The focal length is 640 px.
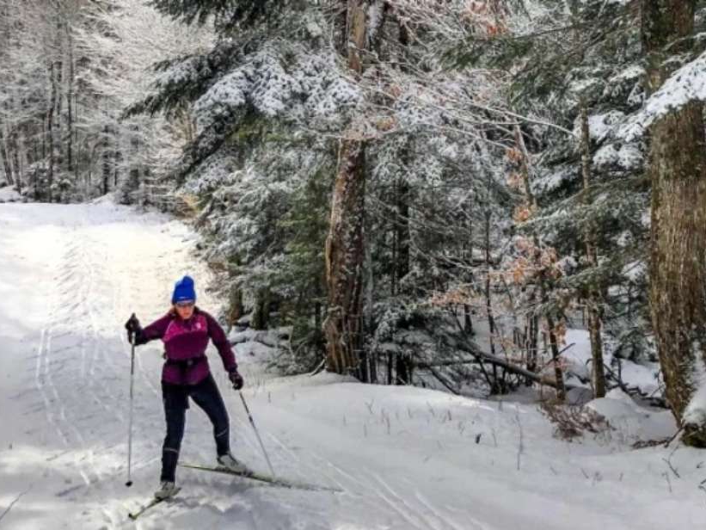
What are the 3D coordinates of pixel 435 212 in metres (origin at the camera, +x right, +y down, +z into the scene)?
(1.69, -1.07, 13.29)

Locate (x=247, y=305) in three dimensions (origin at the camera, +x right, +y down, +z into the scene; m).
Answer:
(-2.67, 1.00, 16.11)

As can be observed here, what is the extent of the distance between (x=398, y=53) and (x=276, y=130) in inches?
120

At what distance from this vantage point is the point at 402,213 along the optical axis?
519 inches

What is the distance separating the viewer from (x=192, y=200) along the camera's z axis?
58.4ft

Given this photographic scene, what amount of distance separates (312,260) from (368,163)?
219 cm

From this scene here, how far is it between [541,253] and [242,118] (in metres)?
5.46

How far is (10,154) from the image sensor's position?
48.9 m

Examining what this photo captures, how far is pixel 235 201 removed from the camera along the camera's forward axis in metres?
15.5

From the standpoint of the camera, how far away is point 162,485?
555 cm

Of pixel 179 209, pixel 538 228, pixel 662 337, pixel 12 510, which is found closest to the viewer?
pixel 12 510

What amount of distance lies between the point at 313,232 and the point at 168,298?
8.25m

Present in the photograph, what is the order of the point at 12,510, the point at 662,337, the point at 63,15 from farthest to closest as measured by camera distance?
the point at 63,15 > the point at 662,337 > the point at 12,510

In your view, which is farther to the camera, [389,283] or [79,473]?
[389,283]

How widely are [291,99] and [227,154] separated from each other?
2.09 meters

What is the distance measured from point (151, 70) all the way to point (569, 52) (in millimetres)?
7709

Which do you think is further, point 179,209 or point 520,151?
point 179,209

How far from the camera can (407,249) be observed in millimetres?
13301

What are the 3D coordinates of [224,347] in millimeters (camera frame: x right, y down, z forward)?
(-1246, 792, 6172)

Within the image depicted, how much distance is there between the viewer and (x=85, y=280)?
18.7 m

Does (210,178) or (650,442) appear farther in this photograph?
(210,178)

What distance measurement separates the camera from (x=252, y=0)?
10.9 m

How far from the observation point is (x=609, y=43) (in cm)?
743
